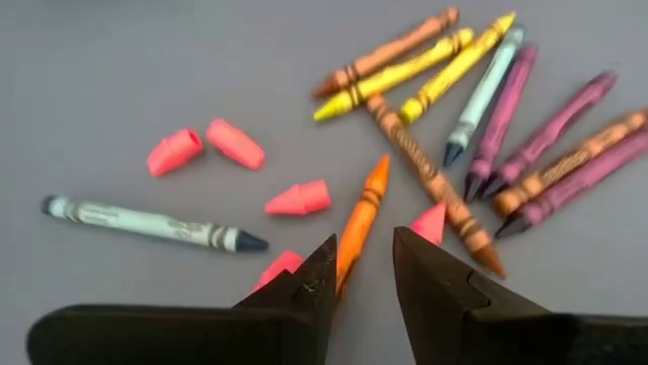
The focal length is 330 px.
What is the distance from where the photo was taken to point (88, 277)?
0.407 feet

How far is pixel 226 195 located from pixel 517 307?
0.11 m

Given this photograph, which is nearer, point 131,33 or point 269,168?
point 269,168

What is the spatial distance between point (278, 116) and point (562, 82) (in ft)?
0.46

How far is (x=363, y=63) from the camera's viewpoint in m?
0.16

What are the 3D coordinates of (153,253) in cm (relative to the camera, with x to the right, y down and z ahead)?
(-6.8, 2.7, 12.7)

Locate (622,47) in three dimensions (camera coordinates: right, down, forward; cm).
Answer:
(15.2, -7.1, 16.8)

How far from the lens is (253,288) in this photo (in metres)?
0.12

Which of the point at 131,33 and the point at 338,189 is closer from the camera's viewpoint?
the point at 338,189

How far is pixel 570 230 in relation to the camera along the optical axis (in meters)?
0.13

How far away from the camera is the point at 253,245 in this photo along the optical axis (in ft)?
0.41

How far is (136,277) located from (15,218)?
0.06 meters

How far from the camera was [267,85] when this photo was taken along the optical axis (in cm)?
16.1

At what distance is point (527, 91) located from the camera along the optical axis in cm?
15.6

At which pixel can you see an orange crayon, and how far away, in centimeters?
(360, 220), 12.6 centimeters

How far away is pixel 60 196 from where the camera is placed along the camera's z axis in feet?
0.46

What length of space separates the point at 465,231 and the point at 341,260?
48mm

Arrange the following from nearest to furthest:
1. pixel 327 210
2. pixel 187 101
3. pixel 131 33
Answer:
pixel 327 210
pixel 187 101
pixel 131 33
